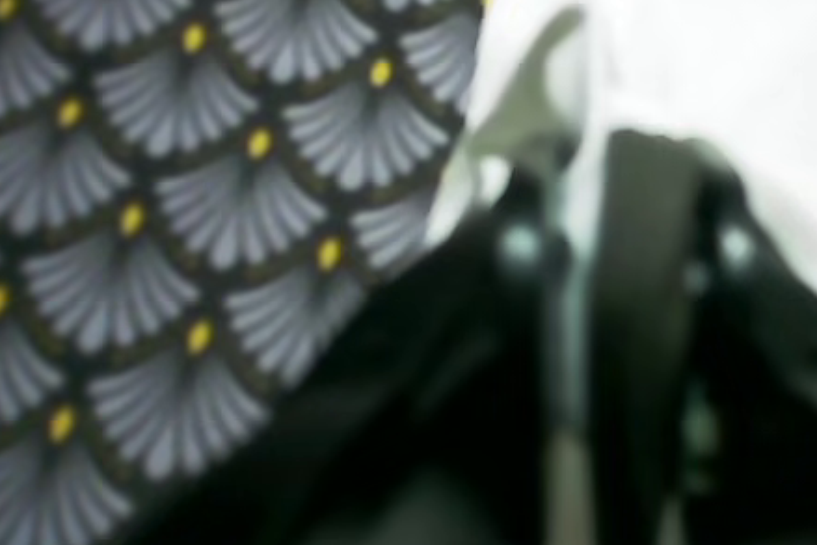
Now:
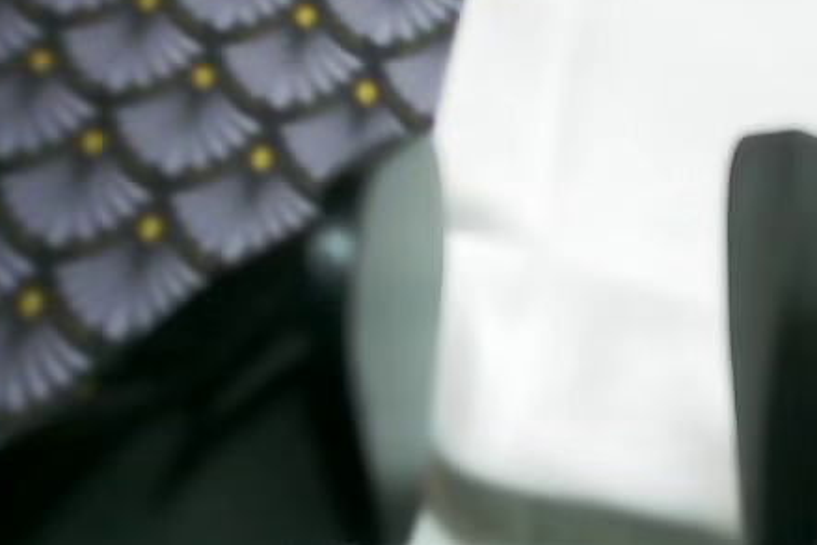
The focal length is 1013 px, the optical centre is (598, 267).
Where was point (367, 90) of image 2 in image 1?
out of view
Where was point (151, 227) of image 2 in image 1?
out of view
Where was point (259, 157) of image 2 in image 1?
out of view
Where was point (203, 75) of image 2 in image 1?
out of view
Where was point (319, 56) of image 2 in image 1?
out of view
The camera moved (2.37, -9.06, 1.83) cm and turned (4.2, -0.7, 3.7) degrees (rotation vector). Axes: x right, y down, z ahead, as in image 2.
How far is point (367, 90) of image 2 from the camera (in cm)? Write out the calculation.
In image 1: out of view, so can't triangulate
Depth by eye ≈ 23.7 cm
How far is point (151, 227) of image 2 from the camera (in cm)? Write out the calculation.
In image 1: out of view, so can't triangulate
Depth by eye ≈ 22.2 cm
